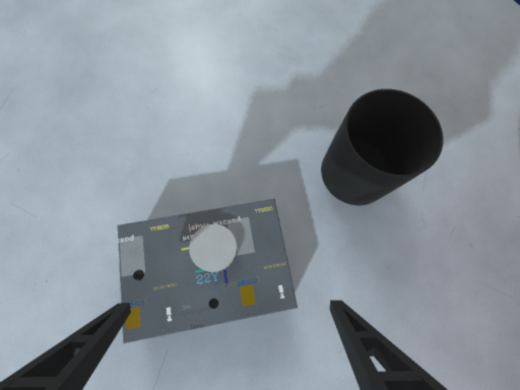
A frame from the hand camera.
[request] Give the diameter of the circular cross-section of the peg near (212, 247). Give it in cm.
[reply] 2.3
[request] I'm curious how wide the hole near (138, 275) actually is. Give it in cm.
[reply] 0.5
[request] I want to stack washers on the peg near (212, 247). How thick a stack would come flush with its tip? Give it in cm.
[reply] 0.6
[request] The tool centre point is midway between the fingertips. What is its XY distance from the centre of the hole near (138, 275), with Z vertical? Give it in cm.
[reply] 4.8
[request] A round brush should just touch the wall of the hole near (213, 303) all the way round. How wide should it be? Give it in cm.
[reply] 0.5
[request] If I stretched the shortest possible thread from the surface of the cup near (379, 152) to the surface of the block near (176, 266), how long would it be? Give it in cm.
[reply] 3.9
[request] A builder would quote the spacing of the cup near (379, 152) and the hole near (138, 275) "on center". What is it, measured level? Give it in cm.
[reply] 14.0
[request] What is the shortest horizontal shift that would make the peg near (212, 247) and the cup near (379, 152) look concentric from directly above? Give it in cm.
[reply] 10.3
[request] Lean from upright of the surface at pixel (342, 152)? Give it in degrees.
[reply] 1
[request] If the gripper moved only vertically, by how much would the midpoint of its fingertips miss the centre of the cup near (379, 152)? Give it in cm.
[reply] 11.1
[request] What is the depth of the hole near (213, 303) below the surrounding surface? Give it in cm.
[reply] 0.6
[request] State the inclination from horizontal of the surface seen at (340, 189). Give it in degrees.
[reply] 88
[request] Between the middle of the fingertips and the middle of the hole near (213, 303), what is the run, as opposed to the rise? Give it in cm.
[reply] 1.0
